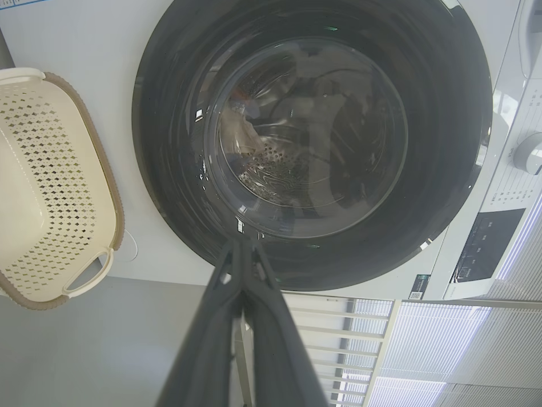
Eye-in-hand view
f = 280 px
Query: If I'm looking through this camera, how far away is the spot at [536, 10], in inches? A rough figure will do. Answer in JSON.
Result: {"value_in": 11}
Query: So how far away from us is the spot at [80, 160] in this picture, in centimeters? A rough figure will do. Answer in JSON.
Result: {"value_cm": 42}
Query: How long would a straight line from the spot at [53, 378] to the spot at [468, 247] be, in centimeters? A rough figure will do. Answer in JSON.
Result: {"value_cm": 73}
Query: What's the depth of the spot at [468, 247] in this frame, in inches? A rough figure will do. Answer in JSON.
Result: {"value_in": 17}
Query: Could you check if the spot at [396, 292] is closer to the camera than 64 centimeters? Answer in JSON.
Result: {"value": true}
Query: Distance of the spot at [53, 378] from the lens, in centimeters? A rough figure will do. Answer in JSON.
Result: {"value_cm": 46}
